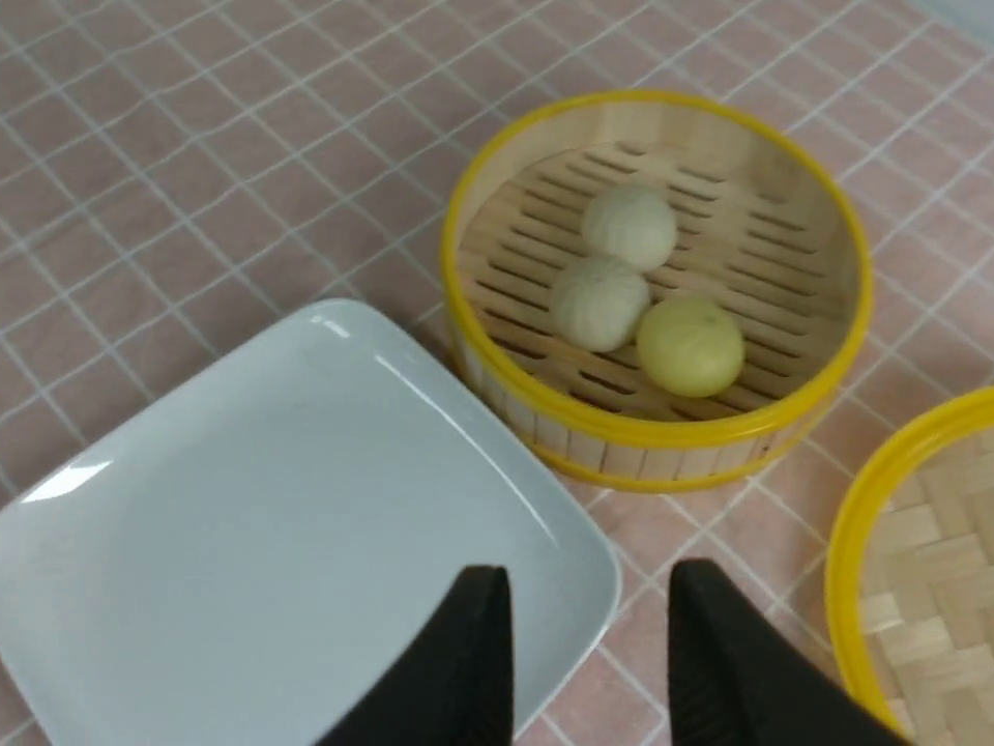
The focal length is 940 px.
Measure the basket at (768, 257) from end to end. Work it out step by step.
Physical size: about 21.8 cm
Opposite edges: (444, 291), (870, 291)
Apparent size = 870 - 444 = 426 px
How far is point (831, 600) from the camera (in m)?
0.45
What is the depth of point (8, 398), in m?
0.51
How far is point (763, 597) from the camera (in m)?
0.46
